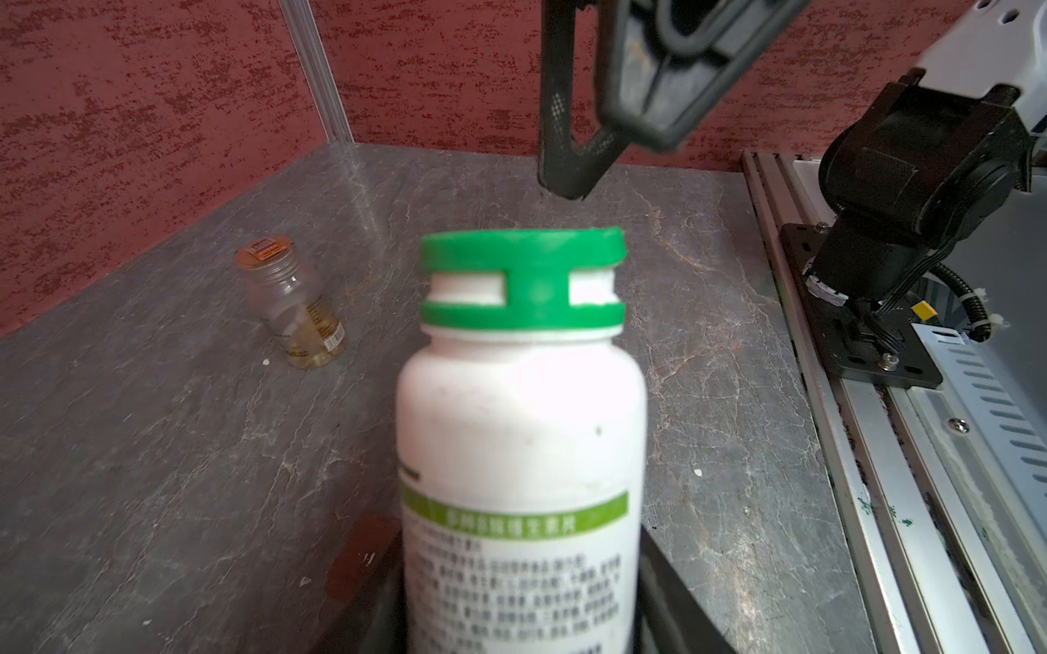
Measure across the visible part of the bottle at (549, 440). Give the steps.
True size ≈ 4.3 cm
Endpoints: (396, 440), (646, 440)
Size in the image = 646 − 396 = 250 px
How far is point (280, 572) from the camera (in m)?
0.21
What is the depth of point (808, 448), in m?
0.24
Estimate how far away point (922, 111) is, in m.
0.23
